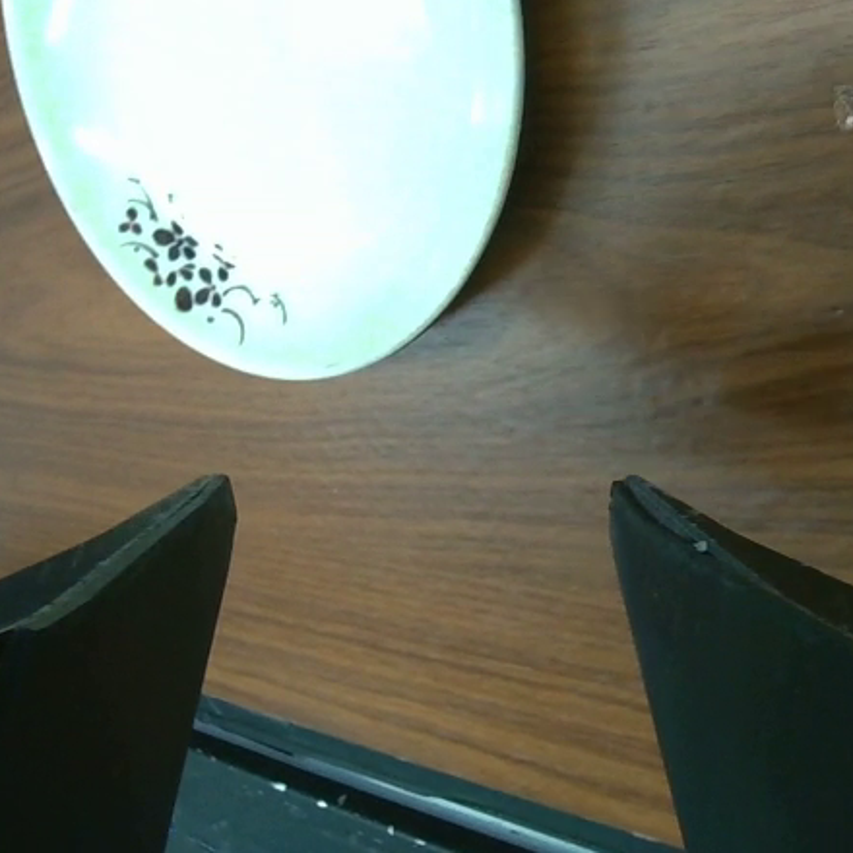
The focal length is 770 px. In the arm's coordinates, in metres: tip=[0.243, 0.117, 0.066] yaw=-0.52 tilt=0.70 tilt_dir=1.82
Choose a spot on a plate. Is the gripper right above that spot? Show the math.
Plate: pixel (274, 107)
Where the gripper would land: (531, 398)
Gap right in the picture: about -0.067 m
Gap up in the picture: about 0.069 m
Picture right, in the arm's axes = (cos(yaw), sin(yaw)) = (cos(-0.52), sin(-0.52)) = (0.868, -0.497)
Picture up, in the arm's axes = (-sin(yaw), cos(yaw)) = (0.497, 0.868)
Move = gap right * picture right + gap up * picture up = -0.067 * (0.868, -0.497) + 0.069 * (0.497, 0.868) = (-0.024, 0.093) m
New position = tip + move = (0.243, 0.117) + (-0.024, 0.093) = (0.219, 0.210) m
Distance to move = sqrt((-0.024)^2 + 0.093^2) = 0.096 m
Lined up (within 0.02 m)? 0.096 >= 0.02, so no
